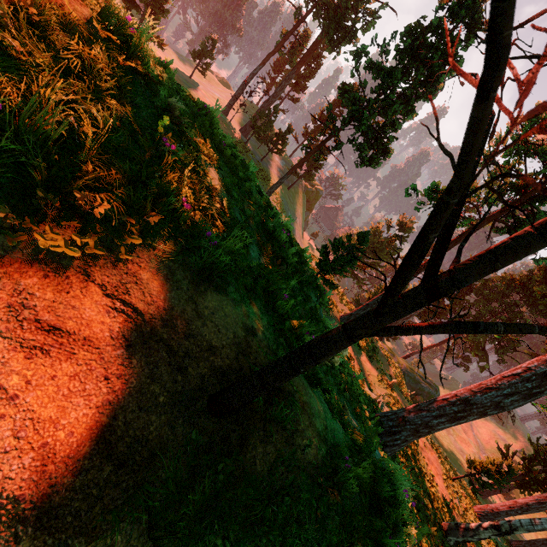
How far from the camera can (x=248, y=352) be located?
2643mm

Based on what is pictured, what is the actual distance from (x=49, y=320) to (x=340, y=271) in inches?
768

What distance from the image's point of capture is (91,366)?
1.59 meters

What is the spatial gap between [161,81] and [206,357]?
3942 millimetres

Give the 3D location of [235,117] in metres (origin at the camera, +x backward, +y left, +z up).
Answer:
(-44.47, 6.18, 25.36)

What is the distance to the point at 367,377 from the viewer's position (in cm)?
1733

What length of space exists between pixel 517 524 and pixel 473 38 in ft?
88.1

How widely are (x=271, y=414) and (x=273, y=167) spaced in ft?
151

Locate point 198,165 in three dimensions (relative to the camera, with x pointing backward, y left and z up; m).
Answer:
(-3.41, 0.93, 1.35)

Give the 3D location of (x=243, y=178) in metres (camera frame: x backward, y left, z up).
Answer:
(-5.74, 0.64, 2.00)

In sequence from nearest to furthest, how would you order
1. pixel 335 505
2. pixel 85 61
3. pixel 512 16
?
pixel 512 16
pixel 85 61
pixel 335 505

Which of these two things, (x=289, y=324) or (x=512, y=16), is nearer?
(x=512, y=16)

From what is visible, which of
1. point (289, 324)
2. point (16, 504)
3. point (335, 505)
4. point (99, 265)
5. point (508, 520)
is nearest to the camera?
point (16, 504)

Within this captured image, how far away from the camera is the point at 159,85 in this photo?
3695 mm

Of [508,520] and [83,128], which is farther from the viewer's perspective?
[508,520]

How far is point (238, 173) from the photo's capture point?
5.75 metres

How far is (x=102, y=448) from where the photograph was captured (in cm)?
145

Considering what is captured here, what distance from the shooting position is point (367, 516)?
9.99 feet

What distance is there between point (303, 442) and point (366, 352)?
19.1 metres

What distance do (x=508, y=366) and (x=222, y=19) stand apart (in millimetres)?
123899

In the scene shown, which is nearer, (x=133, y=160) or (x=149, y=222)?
(x=149, y=222)

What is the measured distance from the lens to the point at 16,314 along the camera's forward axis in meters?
1.45

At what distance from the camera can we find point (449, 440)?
4291cm
